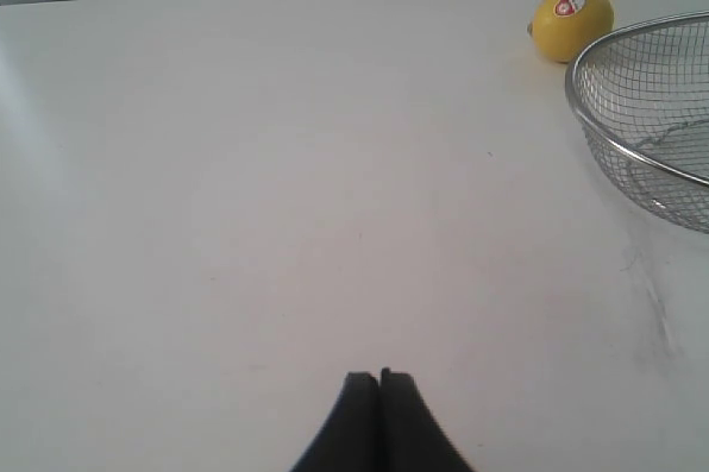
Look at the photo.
sideways offset of the lemon at (564, 26) from fingertips (meters) = 0.15 to the right
range to the basket at (659, 92) from gripper tips (meters) = 0.36
the lemon at (564, 26) axial distance ahead of gripper (meters) = 0.39
TCP vertical move in camera frame for the lemon at (564, 26) = up
